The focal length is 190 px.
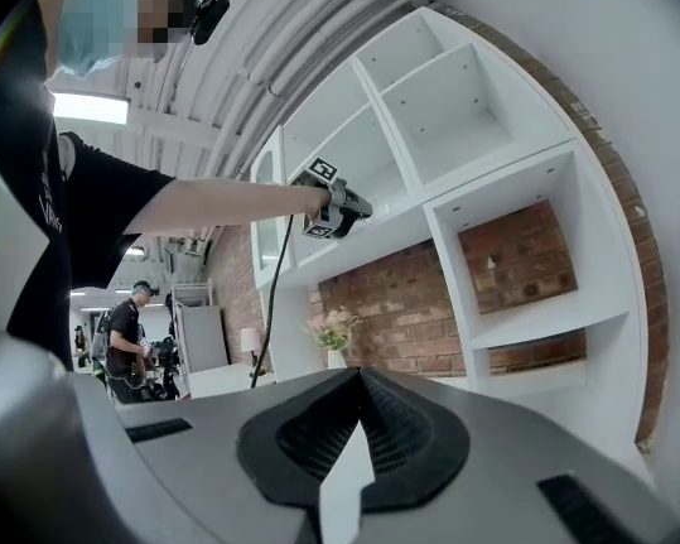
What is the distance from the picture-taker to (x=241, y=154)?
1446 mm

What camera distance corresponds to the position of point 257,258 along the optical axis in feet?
2.524

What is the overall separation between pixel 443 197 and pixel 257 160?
915 mm

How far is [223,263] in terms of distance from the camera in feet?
8.157

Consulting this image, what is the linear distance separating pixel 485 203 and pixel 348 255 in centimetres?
37.2

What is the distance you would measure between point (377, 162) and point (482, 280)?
530 mm

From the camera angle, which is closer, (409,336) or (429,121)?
(429,121)

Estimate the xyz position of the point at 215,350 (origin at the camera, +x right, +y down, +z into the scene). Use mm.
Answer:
(-1685, 1034, 2233)

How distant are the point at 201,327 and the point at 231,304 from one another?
1.990ft

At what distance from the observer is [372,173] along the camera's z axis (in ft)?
2.209

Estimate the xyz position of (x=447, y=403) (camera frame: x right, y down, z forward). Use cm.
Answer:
(4.3, 5.4, 6.1)

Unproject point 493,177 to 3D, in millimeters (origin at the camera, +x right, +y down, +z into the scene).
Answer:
(236, -150, 223)

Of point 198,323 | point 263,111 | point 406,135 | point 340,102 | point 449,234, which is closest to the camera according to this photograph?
point 449,234

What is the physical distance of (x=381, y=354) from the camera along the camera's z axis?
0.720m

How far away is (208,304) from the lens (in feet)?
9.643

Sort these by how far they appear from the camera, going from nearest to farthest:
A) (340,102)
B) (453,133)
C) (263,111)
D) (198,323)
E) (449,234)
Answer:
(449,234), (453,133), (340,102), (263,111), (198,323)

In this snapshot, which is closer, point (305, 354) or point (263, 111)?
point (305, 354)

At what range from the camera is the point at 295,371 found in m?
0.765

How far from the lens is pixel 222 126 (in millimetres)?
1131

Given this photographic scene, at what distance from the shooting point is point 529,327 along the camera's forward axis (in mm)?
204

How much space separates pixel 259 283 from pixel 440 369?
75.5 centimetres

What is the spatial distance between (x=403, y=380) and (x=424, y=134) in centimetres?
68.0

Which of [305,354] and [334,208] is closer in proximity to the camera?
[334,208]
